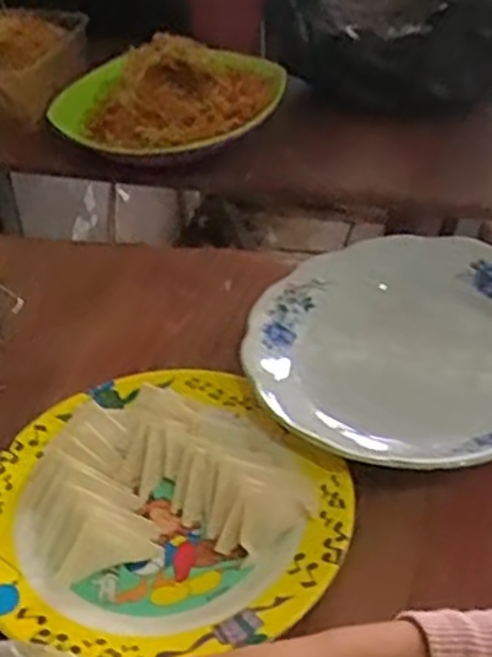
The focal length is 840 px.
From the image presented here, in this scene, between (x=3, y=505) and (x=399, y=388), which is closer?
(x=3, y=505)

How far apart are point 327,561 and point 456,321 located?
210 millimetres

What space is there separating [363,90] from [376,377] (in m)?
0.504

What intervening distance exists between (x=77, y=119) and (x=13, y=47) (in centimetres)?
10.5

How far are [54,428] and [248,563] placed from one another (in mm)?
164

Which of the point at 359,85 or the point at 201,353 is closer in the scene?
the point at 201,353

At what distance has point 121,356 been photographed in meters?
0.640

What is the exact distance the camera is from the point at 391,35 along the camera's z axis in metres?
0.949

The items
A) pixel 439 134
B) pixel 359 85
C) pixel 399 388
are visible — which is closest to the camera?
pixel 399 388

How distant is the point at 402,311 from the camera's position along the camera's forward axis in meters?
0.583

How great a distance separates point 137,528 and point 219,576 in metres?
0.057

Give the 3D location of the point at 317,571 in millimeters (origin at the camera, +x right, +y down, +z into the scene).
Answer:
(38, 129, 434)

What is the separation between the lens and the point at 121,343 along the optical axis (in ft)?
2.101

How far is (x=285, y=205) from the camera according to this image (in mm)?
841

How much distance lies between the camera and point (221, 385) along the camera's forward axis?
55.2 cm

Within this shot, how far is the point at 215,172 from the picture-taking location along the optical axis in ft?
2.687

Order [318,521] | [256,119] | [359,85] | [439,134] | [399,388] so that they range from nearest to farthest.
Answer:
[318,521]
[399,388]
[256,119]
[439,134]
[359,85]

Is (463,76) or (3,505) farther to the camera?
(463,76)

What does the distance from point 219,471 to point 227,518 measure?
1.09 inches

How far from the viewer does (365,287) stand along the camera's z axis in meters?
0.591

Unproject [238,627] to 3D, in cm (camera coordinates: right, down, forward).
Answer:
(-0.3, 15.1, 41.0)

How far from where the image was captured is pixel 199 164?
816 mm

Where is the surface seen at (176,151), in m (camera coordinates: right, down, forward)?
(-0.066, -0.158, 0.797)
